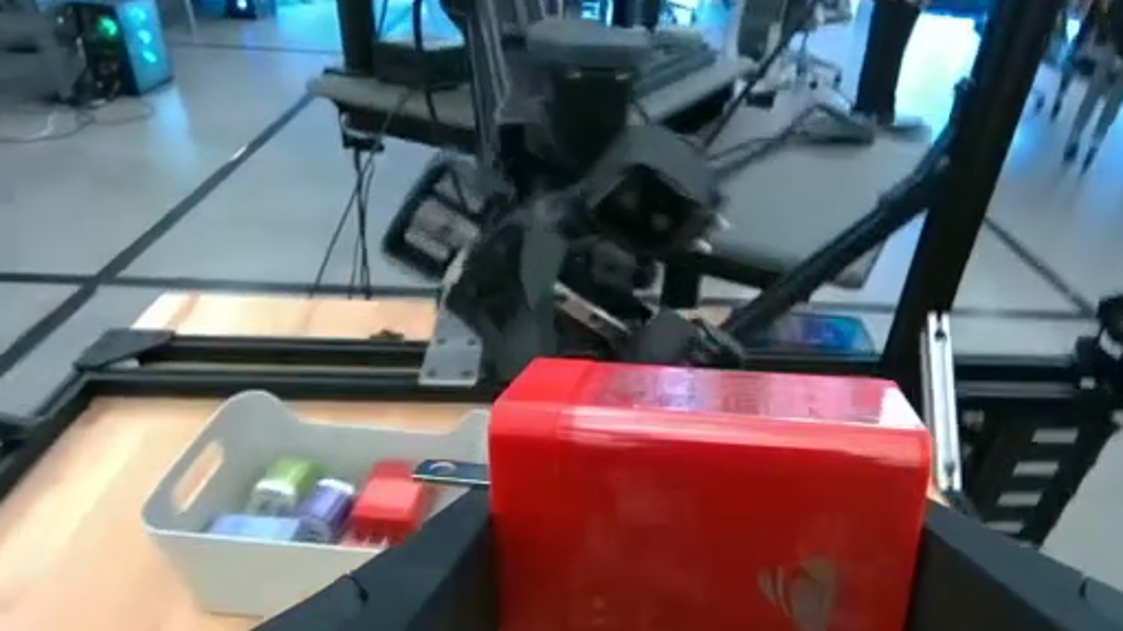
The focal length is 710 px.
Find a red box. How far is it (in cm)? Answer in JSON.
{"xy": [706, 533], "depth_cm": 9.0}
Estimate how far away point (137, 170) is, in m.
3.14
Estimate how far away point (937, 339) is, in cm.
63.2
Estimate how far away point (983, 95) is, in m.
0.53
